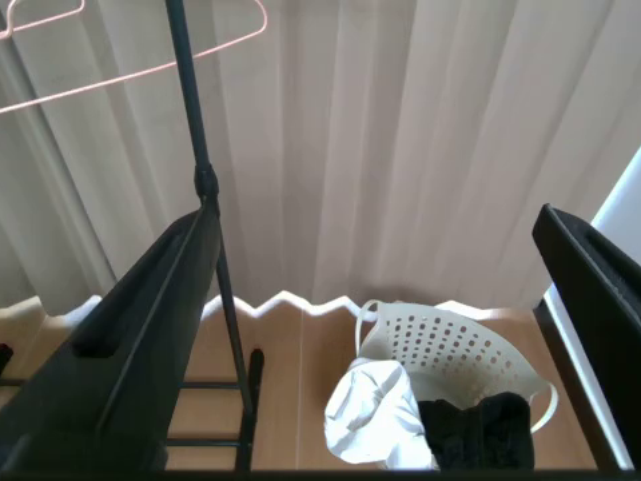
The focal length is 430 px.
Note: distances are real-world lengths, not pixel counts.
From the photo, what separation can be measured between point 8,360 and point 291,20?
1.27m

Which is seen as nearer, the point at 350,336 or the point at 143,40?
the point at 143,40

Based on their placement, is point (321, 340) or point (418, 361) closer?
point (418, 361)

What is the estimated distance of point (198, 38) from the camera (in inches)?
34.52

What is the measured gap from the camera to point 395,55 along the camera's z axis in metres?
0.90

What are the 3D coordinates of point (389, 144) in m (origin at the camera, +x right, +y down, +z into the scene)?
(0.169, -0.231, 1.046)

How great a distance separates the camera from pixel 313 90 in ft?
3.15

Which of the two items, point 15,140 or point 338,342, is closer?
point 15,140

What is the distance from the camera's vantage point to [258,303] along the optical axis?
1470 mm

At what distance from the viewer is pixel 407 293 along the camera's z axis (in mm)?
1468

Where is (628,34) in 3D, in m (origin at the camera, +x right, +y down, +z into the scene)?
(0.635, -0.426, 0.850)

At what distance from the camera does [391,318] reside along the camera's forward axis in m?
1.14

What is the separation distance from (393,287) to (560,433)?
65.7 centimetres

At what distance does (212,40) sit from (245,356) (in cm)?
91.2

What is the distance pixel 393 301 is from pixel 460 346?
35.4 centimetres

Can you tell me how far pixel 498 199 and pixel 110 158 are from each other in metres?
1.01

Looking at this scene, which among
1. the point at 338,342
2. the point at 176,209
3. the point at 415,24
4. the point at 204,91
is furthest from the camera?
the point at 338,342

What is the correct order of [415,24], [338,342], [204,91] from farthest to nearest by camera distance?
[338,342]
[204,91]
[415,24]

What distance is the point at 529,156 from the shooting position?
3.509 ft

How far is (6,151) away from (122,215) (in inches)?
11.48

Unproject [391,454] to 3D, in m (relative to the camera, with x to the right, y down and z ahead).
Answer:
(0.150, 0.448, 0.893)

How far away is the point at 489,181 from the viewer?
44.15 inches

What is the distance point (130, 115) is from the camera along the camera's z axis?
0.99m
